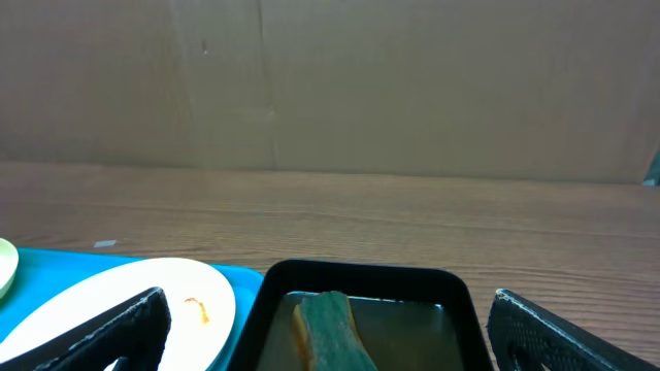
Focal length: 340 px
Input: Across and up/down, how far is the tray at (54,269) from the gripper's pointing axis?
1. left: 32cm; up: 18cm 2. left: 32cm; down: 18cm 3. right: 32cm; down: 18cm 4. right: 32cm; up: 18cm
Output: 2. left: 32cm; down: 18cm
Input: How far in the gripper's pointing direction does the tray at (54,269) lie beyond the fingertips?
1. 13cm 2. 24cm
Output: 2. 24cm
